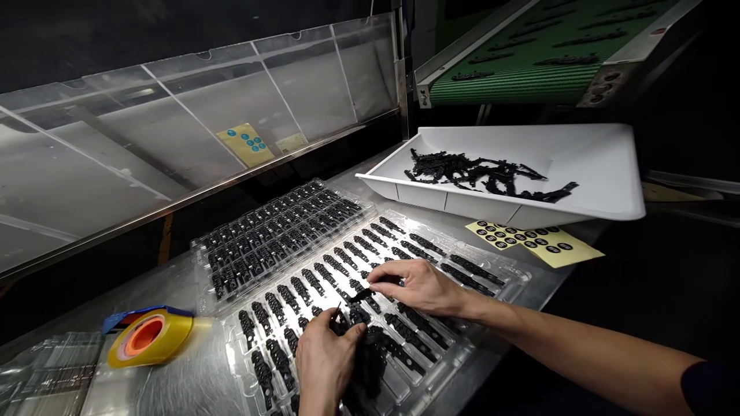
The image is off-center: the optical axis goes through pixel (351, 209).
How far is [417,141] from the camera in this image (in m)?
0.660

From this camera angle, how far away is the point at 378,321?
300mm

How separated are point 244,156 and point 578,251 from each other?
0.790 meters

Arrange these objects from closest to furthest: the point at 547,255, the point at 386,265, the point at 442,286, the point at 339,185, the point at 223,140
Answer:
the point at 442,286, the point at 386,265, the point at 547,255, the point at 223,140, the point at 339,185

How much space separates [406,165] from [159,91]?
0.627m

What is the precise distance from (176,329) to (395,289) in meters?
0.446

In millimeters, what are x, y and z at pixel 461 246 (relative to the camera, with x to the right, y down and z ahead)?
(221, 98, 367)

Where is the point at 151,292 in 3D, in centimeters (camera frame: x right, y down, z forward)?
(-55.6, 30.4, 50.4)

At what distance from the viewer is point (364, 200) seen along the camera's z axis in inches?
19.97

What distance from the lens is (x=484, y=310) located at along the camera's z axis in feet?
0.672

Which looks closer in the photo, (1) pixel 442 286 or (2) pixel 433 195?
(1) pixel 442 286

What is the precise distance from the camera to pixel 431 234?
40.6cm

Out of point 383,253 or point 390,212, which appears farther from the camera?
point 390,212

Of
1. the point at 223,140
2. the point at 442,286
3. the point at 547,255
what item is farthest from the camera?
the point at 223,140

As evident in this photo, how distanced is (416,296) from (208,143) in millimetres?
630

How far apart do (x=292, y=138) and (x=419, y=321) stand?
0.657 meters

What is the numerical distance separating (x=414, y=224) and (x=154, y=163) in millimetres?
641

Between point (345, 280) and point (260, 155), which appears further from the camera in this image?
point (260, 155)

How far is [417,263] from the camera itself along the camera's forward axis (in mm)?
234

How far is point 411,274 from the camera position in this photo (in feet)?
0.745

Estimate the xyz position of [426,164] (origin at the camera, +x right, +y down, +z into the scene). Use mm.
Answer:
(239, -191, 580)

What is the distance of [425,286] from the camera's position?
0.218 meters

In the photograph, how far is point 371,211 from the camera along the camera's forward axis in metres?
0.499
